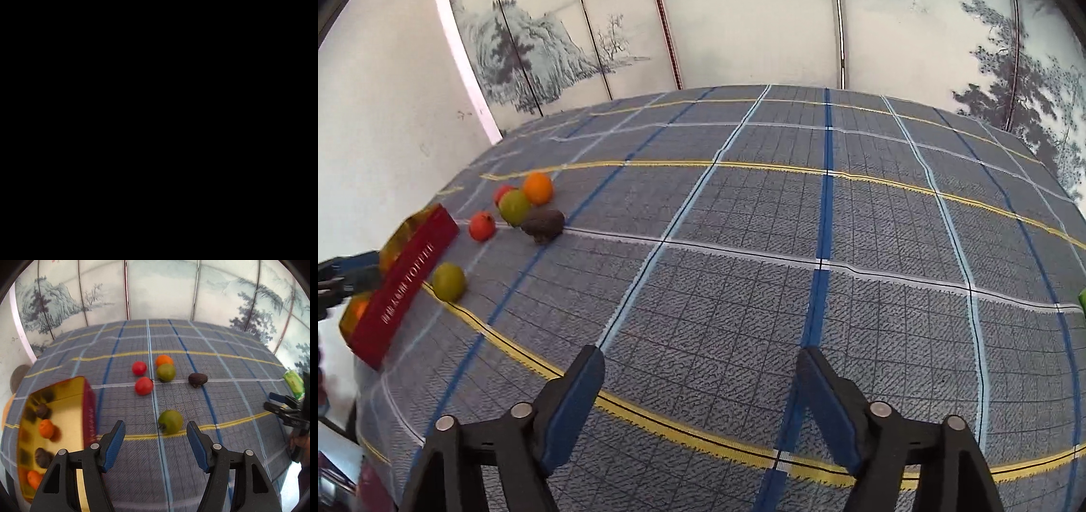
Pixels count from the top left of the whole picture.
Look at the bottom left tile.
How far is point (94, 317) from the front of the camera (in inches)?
32.02

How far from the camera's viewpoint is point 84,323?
2.860 feet

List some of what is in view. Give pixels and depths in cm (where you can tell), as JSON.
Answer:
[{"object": "orange fruit", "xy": [163, 360], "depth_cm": 24.5}, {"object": "painted folding screen", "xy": [155, 289], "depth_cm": 59.8}, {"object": "green packet", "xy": [293, 384]}, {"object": "green fruit", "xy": [170, 421], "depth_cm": 15.9}, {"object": "dark brown fruit", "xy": [197, 379], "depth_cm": 22.0}]

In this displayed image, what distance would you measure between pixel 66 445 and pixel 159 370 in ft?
0.743

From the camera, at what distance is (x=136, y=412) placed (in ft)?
0.652

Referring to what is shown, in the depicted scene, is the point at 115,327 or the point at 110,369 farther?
the point at 115,327

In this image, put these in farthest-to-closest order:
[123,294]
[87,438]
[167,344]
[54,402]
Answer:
[123,294] → [167,344] → [54,402] → [87,438]

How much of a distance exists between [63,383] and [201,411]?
0.266 m

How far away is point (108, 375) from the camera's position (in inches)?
10.02

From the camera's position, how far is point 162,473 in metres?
0.135

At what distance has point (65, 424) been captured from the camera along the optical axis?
173 millimetres

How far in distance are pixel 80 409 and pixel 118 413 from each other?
81 millimetres

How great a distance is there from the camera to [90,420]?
0.518 ft

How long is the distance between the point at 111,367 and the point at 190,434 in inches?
9.54

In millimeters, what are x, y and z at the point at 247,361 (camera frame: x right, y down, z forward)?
(325, -104, 320)

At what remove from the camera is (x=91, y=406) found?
0.181 metres

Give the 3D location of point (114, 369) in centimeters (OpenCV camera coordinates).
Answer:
(-9.7, -5.1, 26.7)
